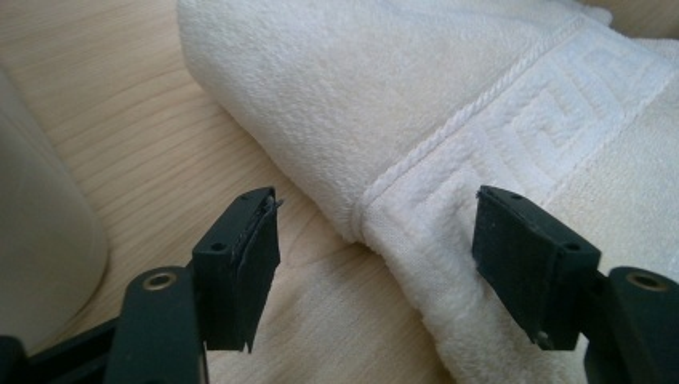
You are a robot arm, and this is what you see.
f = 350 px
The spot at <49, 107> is 0.0 cm above the tabletop.
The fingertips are 3.0 cm off the tabletop.
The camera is 13.0 cm above the tabletop.
